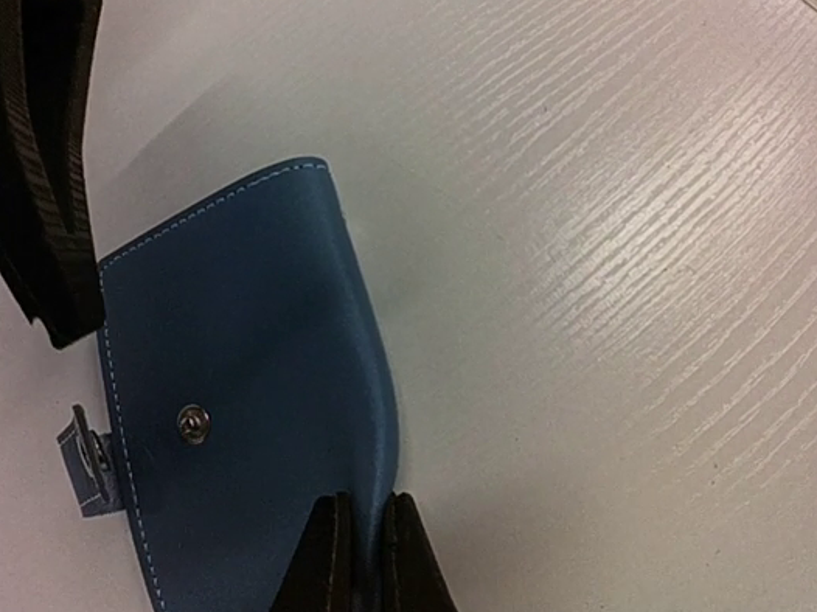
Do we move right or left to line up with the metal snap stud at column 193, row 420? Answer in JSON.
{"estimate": "left"}
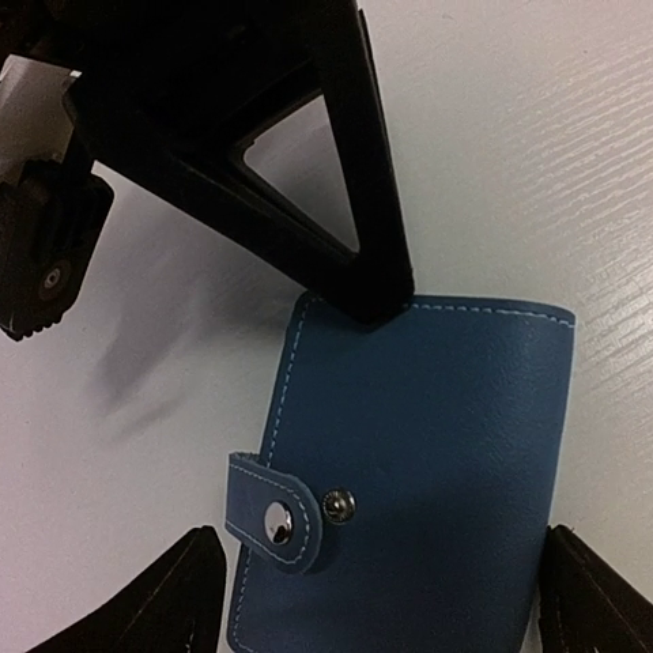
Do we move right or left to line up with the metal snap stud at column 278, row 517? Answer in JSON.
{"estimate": "left"}
